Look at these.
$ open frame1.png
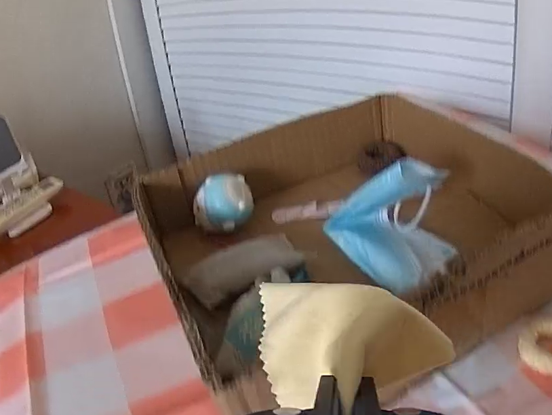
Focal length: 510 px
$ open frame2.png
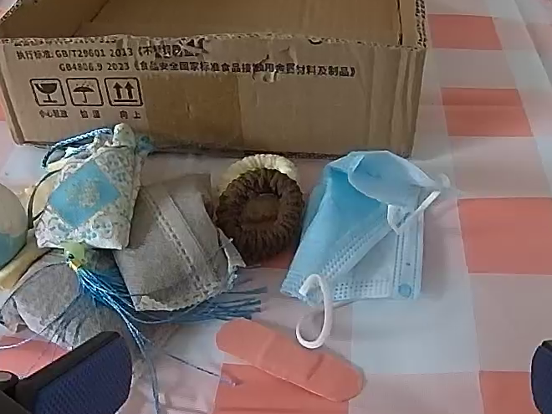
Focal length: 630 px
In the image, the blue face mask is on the right.
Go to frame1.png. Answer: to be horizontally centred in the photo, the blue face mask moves left.
